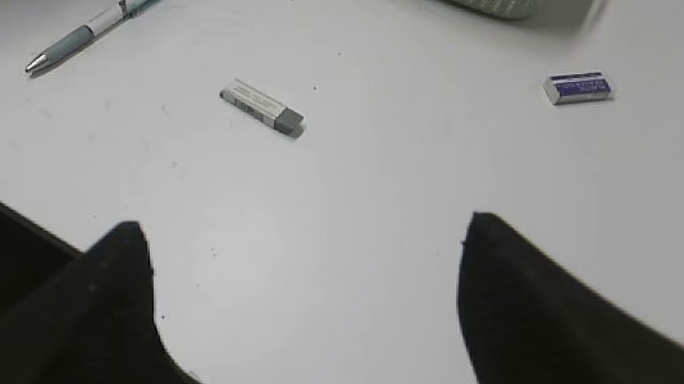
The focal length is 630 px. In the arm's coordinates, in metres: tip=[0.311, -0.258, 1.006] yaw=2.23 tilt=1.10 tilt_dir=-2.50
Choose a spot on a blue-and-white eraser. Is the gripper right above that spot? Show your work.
Blue-and-white eraser: pixel (591, 86)
Spot straight below the gripper: below the image
Gap right in the image ≈ 0.218 m
Gap up in the image ≈ 0.254 m
Image right, in the arm's axes = (cos(yaw), sin(yaw)) = (cos(2.23), sin(2.23)) = (-0.612, 0.790)
Image up, in the arm's axes = (-sin(yaw), cos(yaw)) = (-0.790, -0.612)
Move = gap right × image right + gap up × image up = 0.218 × (-0.612, 0.790) + 0.254 × (-0.790, -0.612) = (-0.334, 0.017) m
New position = tip + move = (0.311, -0.258) + (-0.334, 0.017) = (-0.023, -0.241) m
Length of the move = √((-0.334)² + 0.017²) = 0.334 m
Lined up (within 0.02 m)? 0.334 ≥ 0.02, so no
